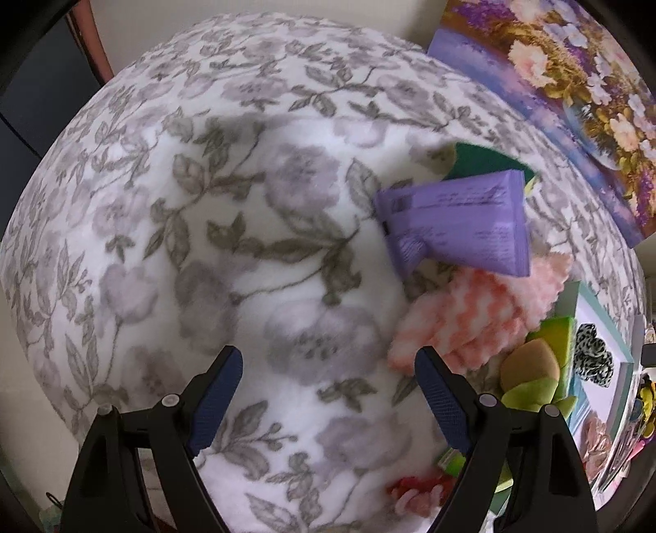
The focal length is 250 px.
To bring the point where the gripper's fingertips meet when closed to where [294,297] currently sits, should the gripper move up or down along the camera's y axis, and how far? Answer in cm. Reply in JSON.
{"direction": "up", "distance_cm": 2.5}

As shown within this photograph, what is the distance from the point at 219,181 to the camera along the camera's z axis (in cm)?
17.4

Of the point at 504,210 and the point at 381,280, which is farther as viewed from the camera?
the point at 381,280

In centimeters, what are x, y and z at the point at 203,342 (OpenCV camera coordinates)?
(-8.1, 4.0, 14.8)

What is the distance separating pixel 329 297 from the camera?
0.530 feet

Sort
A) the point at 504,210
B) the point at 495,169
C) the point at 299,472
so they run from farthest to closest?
the point at 495,169 > the point at 299,472 > the point at 504,210

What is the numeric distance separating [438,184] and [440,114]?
0.164 meters

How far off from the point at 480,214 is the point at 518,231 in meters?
0.026

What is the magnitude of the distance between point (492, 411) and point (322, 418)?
11.0 cm

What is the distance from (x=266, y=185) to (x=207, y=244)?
0.204ft

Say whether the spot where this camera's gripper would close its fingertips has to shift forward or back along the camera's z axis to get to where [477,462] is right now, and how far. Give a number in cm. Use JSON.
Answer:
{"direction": "back", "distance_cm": 8.7}

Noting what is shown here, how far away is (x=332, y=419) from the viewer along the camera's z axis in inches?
5.68

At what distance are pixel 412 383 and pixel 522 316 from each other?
3.45 inches

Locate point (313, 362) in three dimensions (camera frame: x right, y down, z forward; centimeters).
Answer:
(-0.8, 5.0, 15.2)

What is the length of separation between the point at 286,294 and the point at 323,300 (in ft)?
0.078

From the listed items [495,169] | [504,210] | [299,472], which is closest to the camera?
[504,210]

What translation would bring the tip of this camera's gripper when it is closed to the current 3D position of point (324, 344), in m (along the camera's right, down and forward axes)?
(-0.001, 0.005, 0.024)

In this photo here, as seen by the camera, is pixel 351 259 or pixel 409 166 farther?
pixel 409 166

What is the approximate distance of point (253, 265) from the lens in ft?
0.531

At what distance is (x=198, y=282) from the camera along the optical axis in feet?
0.511

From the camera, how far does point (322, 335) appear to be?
0.156 meters

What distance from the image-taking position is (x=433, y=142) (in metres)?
0.189

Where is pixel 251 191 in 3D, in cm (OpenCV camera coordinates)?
(-5.7, -6.7, 17.3)

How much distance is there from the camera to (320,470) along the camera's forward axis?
135mm

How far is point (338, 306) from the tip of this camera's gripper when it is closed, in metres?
0.036

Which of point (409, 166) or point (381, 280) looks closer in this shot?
point (381, 280)

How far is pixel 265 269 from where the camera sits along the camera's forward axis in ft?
0.531
